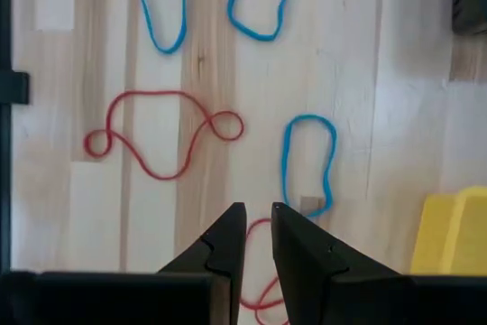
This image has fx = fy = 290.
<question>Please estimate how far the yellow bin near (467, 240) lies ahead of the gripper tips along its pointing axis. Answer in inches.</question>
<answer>1.9 inches</answer>
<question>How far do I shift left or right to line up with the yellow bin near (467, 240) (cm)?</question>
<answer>12.9 centimetres to the right</answer>
